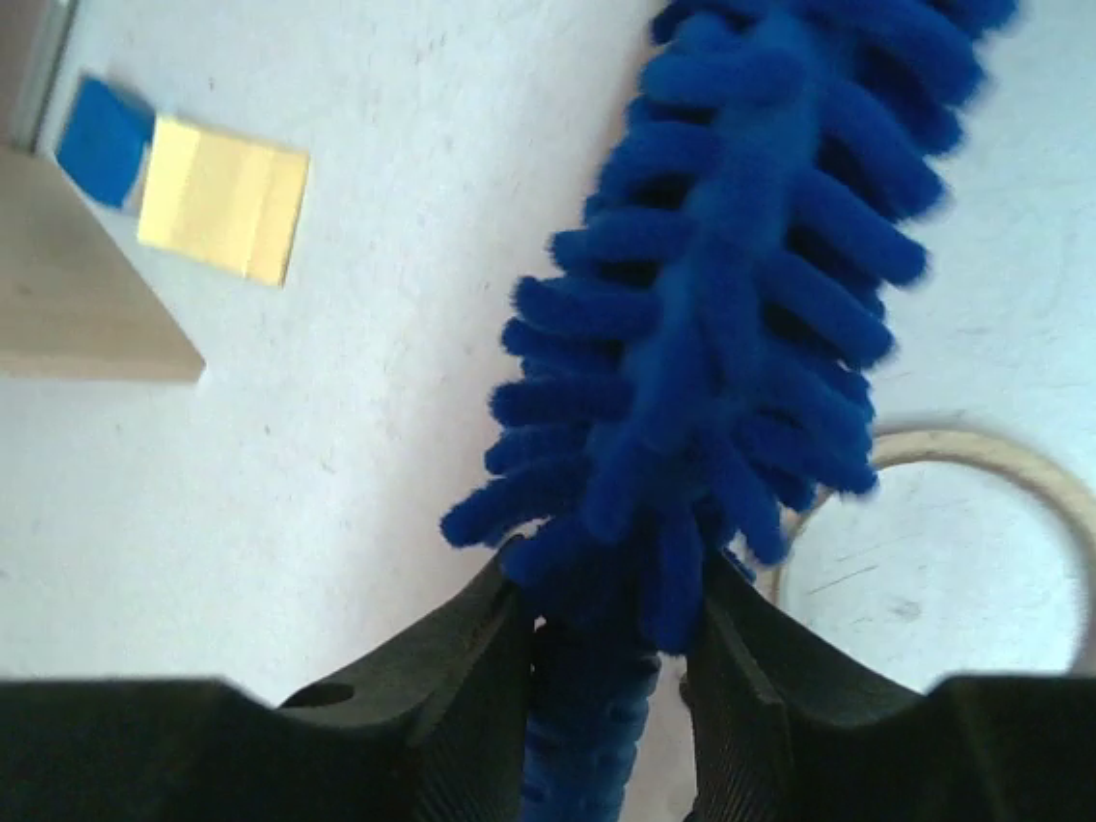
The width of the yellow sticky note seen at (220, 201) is 5.0 cm.
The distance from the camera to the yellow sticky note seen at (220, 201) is 29.8 cm.
